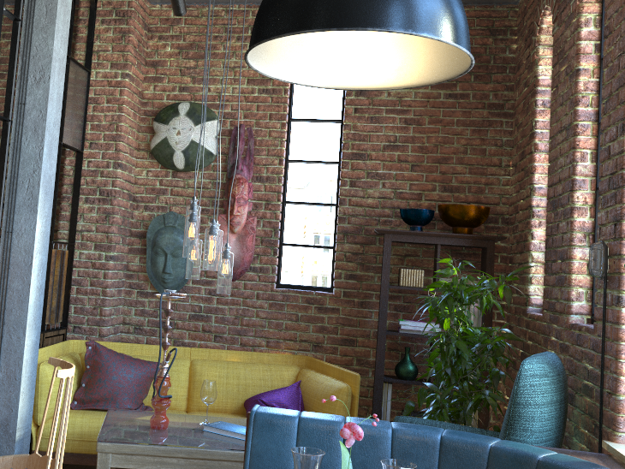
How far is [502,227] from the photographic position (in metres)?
5.39

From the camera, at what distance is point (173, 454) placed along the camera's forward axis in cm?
351

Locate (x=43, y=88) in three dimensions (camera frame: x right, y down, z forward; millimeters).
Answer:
(-1521, -827, 4086)

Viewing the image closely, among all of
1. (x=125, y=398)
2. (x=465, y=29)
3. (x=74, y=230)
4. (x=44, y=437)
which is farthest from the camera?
(x=74, y=230)

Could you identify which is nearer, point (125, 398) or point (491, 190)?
point (125, 398)

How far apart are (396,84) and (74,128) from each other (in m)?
3.59

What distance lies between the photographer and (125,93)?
524 centimetres

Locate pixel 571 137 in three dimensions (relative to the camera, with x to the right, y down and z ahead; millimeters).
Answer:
(1235, -474, 3849)

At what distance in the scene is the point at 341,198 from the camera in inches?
215

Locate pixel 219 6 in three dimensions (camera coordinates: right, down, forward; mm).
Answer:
(-699, -1726, 5596)

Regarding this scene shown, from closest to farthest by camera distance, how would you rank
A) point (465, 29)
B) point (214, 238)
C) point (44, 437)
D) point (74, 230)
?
point (465, 29) → point (214, 238) → point (44, 437) → point (74, 230)

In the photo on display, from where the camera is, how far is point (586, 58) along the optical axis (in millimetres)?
3811

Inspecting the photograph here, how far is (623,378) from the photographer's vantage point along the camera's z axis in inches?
120

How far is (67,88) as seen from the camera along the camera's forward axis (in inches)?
191

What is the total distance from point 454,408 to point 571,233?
1.07m

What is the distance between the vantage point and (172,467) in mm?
3519

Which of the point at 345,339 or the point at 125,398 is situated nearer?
the point at 125,398

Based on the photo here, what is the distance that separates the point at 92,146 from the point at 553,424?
138 inches

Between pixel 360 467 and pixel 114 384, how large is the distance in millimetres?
2322

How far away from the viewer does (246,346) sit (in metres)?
5.46

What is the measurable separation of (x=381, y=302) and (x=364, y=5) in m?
3.65

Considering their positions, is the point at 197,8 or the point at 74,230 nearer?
the point at 74,230

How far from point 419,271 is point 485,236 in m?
0.46
